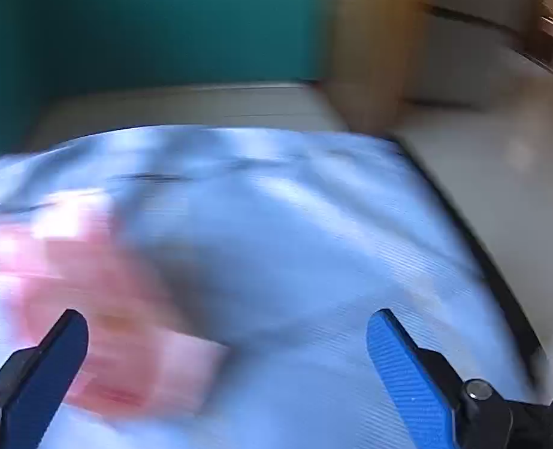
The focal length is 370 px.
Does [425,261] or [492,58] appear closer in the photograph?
[425,261]

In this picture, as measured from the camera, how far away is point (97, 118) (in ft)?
4.468

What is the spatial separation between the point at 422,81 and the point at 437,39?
0.221 meters

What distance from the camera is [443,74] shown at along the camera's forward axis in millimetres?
1549

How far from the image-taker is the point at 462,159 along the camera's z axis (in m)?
1.331

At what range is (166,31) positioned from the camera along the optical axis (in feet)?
4.404

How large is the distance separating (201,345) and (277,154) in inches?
7.52

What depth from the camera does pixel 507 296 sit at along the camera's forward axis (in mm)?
227

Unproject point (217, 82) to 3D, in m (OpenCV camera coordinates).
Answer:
(-0.254, -0.640, 1.563)

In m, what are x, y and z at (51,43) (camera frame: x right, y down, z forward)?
(-0.947, -0.789, 1.228)

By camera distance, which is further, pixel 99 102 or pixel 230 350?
pixel 99 102

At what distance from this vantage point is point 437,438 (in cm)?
6.7

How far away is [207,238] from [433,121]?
5.195ft

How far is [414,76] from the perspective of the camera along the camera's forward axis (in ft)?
5.017

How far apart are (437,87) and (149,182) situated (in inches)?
67.54

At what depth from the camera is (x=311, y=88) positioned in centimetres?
165.4

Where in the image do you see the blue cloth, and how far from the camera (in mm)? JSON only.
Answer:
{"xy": [301, 247], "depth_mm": 248}

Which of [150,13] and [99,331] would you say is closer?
[99,331]
